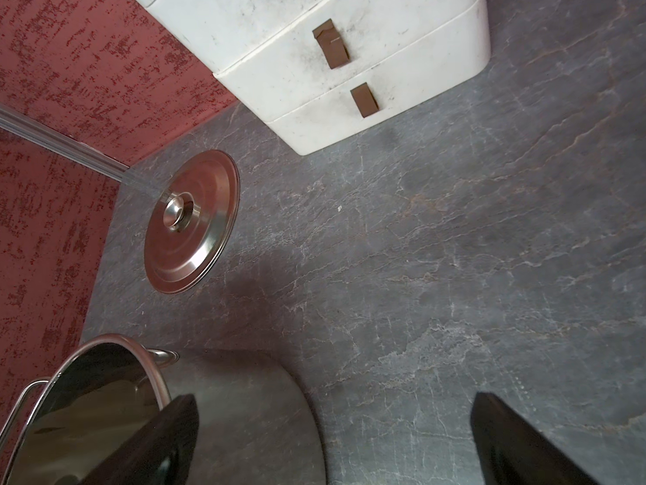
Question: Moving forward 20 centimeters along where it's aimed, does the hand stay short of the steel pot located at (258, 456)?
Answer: nope

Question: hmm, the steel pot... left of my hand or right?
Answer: left

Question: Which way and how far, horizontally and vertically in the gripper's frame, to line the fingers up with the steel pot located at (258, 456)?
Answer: 5.7 centimeters left; 15.1 centimeters down

